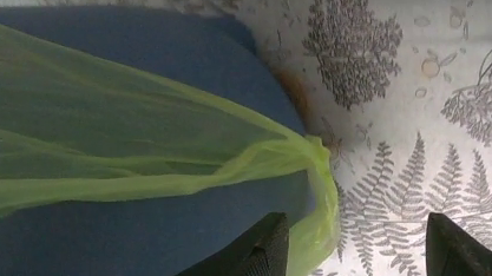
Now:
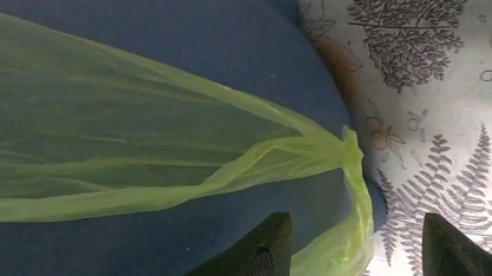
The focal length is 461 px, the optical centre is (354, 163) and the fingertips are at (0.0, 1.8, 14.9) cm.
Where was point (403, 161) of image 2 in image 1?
[353, 167]
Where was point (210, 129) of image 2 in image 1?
[216, 136]
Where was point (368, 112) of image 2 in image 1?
[321, 128]
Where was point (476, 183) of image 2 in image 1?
[414, 179]
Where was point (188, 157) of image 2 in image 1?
[195, 157]
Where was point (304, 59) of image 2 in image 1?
[266, 83]
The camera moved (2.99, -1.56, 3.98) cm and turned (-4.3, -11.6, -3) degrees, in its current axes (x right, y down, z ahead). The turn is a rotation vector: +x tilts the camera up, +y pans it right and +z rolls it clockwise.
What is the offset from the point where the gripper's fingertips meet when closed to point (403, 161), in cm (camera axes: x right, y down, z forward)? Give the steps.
In image 1: (353, 167)
Lens distortion: small
With the camera's turn undone = (353, 167) rotated by (4.3, 11.6, 3) degrees = (448, 134)
Parallax in x = 448 - 403 = 45 px
Pixels from centre = 448 - 354 = 94 px
Depth = (focal length * move right - pixels from centre * move ahead) / parallax = (461 * 2.99 - 94 * 3.98) / 45 = (1378.39 - 374.12) / 45 = 1004.27 / 45 = 22.3 cm
Right of the camera = (x - centre x) * depth / focal length = (403 - 354) * 22.3 / 461 = 2.4 cm
Down from the camera = (y - centre y) * depth / focal length = (161 - 163) * 22.3 / 461 = -0.1 cm
Offset = (right, down, depth) - fingertips = (2.4, -0.1, 22.3) - (0.0, 1.8, 14.9) = (2.4, -1.9, 7.4) cm
Is that point where the fingertips would close? no
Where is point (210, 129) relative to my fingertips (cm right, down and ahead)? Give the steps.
In image 1: (216, 136)
Lens distortion: small
With the camera's turn undone = (216, 136) rotated by (4.3, 11.6, 3) degrees = (315, 98)
Parallax in x = 315 - 210 = 105 px
Pixels from centre = 315 - 354 = -39 px
Depth = (focal length * move right - pixels from centre * move ahead) / parallax = (461 * 2.99 - (-39) * 3.98) / 105 = (1378.39 - (-155.22)) / 105 = 1533.61 / 105 = 14.6 cm
Right of the camera = (x - centre x) * depth / focal length = (210 - 354) * 14.6 / 461 = -4.6 cm
Down from the camera = (y - centre y) * depth / focal length = (129 - 163) * 14.6 / 461 = -1.1 cm
Offset = (right, down, depth) - fingertips = (-4.6, -1.1, 14.6) - (0.0, 1.8, 14.9) = (-4.6, -2.9, -0.3) cm
Is that point where the fingertips would close? no
